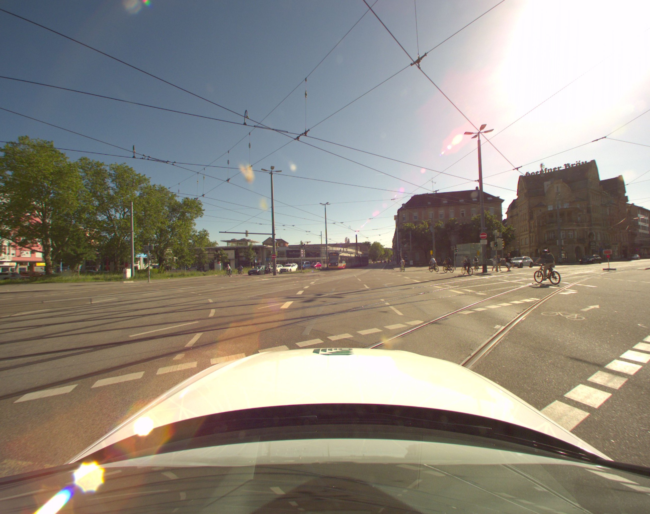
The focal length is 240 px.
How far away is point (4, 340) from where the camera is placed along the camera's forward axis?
17.5 ft

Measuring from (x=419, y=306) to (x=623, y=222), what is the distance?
4609 inches

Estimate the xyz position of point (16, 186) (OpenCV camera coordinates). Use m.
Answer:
(-42.39, -9.22, 32.92)

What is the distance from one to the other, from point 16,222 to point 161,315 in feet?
157

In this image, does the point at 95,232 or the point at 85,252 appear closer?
the point at 85,252

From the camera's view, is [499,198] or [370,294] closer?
[370,294]

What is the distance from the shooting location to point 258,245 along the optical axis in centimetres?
7451

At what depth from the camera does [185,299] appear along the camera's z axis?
10699 millimetres

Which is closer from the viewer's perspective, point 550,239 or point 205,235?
point 205,235

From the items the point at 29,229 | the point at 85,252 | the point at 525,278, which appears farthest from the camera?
the point at 29,229

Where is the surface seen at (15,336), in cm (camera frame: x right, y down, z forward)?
(-718, 182, 556)

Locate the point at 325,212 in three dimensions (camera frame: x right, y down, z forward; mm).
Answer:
(-890, -9273, 53404)

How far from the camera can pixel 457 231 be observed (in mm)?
58314

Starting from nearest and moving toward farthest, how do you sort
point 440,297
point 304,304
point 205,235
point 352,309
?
point 352,309, point 304,304, point 440,297, point 205,235

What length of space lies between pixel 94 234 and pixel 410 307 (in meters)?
50.6

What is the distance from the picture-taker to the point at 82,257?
2984cm

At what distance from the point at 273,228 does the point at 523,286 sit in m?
26.4

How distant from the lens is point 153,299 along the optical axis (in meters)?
11.4

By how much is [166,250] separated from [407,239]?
168ft

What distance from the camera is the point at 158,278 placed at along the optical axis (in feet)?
107

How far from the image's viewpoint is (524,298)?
8386mm

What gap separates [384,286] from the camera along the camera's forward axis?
13615 mm

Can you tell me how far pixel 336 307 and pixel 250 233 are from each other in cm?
2703
